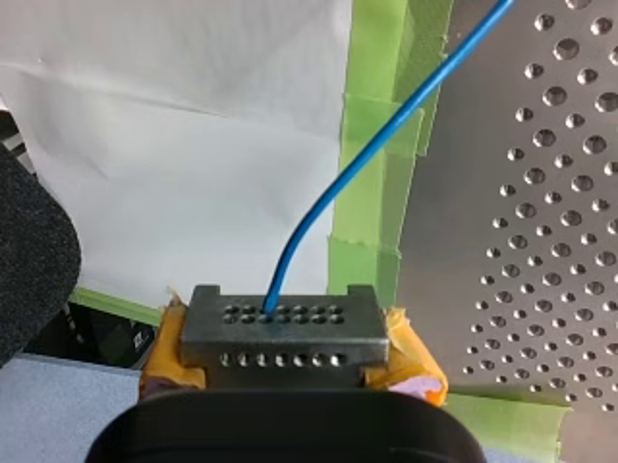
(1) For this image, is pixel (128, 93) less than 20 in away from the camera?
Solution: Yes
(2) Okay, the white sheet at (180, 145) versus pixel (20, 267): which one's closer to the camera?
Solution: The white sheet at (180, 145)
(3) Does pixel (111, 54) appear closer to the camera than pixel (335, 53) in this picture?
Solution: No
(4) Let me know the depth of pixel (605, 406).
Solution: About 13.9 in
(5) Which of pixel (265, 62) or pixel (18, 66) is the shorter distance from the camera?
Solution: Pixel (265, 62)
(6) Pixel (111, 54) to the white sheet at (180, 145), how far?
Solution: About 2.6 in
